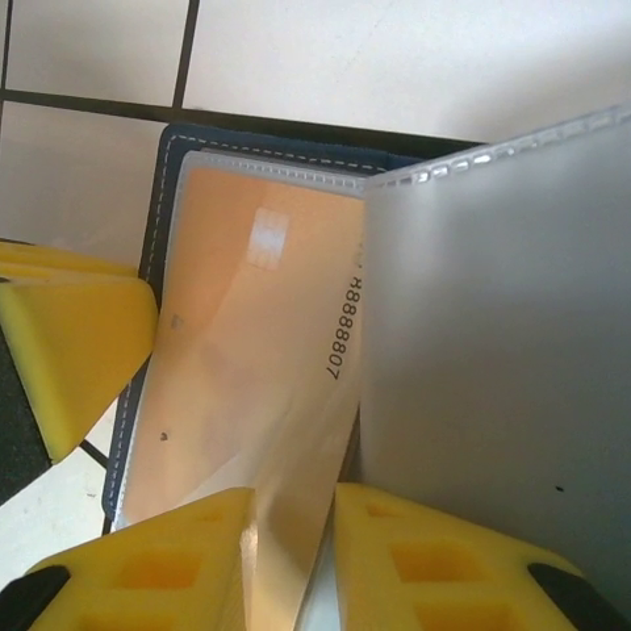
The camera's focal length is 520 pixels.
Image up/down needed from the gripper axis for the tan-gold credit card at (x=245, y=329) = Up.
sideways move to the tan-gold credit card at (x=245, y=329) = 1 centimetre left.
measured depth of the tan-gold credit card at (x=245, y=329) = 11 centimetres.
